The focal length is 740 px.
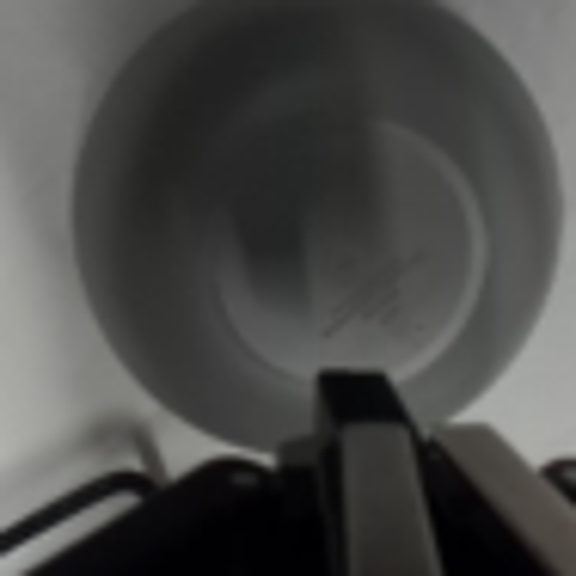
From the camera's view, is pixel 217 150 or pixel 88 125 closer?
pixel 217 150

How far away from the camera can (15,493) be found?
0.946ft

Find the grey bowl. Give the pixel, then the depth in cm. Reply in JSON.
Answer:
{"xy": [321, 199], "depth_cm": 21.5}

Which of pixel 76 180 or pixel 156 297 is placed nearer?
pixel 156 297

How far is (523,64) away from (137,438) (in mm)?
201

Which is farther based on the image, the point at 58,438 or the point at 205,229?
the point at 58,438

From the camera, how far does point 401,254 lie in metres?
0.221

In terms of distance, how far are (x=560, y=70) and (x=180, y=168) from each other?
0.149 m

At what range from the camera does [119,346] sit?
0.801 feet

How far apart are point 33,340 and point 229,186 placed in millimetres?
113

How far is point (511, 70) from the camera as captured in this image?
0.852 feet

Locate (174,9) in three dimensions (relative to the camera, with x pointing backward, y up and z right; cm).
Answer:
(-25.5, 9.6, -3.9)

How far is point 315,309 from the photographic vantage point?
222 mm

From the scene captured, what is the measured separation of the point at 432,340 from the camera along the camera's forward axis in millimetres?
230

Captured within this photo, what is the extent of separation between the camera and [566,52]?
0.916 ft

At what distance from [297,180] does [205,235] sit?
3.1 centimetres

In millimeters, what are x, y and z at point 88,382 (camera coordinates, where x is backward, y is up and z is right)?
(-282, -37, -78)

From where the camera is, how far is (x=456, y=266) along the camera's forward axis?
0.225 m
